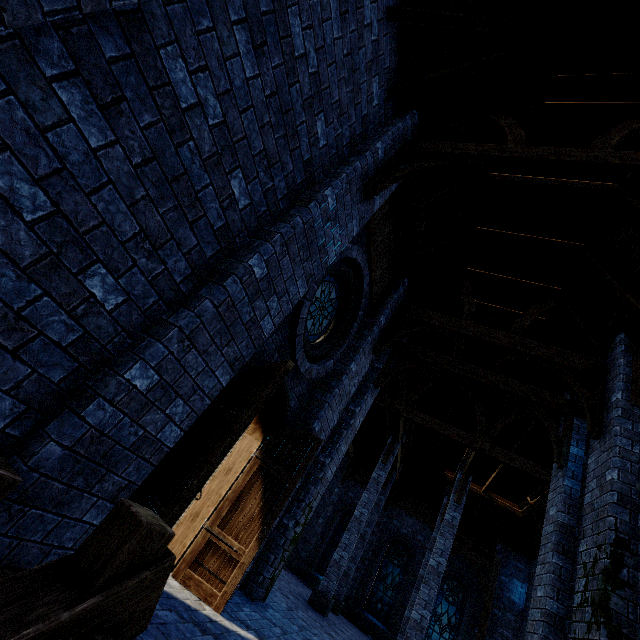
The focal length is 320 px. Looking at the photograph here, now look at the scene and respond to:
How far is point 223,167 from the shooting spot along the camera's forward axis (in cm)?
294

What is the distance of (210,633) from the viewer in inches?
140

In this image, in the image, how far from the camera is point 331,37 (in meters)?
3.62

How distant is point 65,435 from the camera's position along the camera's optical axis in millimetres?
2211

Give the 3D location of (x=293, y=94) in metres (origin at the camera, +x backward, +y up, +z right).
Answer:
(-3.39, 2.39, -0.28)

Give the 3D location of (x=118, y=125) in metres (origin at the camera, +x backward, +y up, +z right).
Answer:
(-2.15, 1.30, -1.35)

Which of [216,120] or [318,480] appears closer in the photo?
[216,120]

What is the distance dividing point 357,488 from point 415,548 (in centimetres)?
436

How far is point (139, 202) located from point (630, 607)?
6886mm

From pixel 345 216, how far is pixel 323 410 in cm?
366

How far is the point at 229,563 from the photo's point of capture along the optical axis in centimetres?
454

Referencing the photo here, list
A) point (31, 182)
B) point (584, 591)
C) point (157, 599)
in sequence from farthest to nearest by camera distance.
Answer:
point (584, 591) > point (157, 599) > point (31, 182)

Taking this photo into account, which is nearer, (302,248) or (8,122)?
(8,122)

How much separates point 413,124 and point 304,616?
11.8 m

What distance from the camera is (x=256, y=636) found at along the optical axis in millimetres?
4512

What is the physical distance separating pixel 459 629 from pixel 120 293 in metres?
22.0

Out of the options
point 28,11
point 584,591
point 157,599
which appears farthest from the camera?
point 584,591

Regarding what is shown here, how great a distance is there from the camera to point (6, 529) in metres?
2.05

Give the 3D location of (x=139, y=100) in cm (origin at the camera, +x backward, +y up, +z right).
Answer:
(-221, 151, -124)

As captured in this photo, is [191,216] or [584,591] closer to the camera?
[191,216]

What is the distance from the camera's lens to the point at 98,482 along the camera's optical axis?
2.51 meters

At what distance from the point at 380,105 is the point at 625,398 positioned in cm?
641

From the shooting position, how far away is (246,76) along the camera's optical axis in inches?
112
